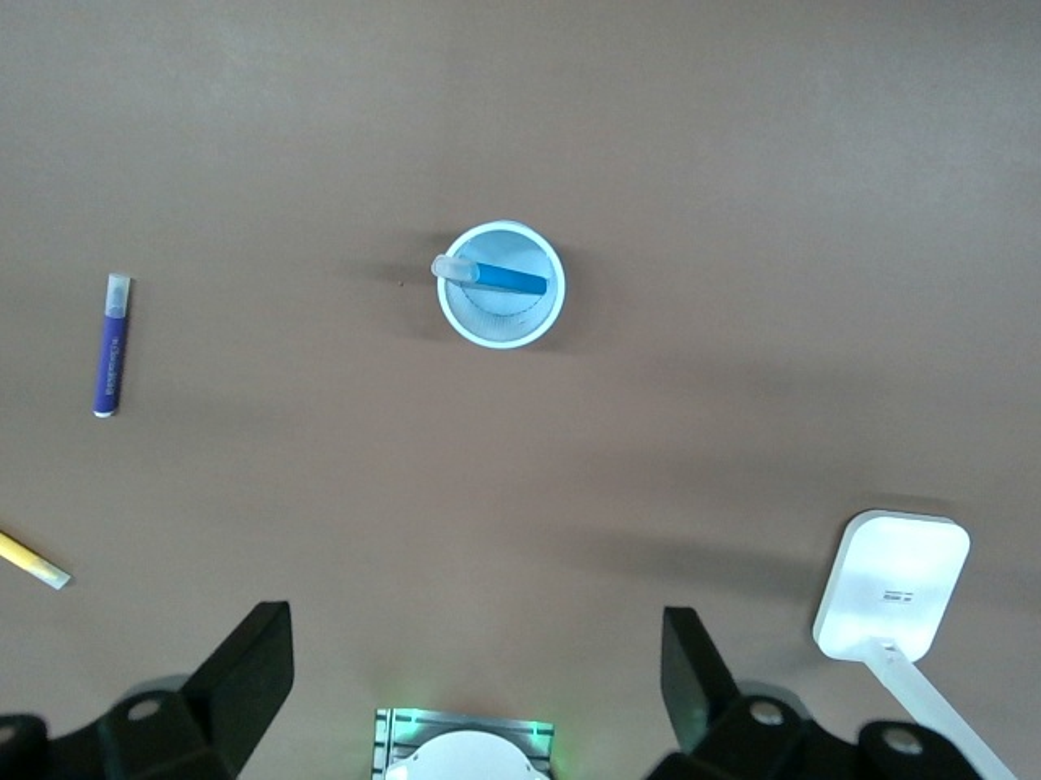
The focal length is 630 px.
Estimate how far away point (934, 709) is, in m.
0.55
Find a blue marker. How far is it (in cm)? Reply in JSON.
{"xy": [114, 333], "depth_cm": 54.2}
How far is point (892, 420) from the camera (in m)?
0.58
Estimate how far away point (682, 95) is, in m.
0.50
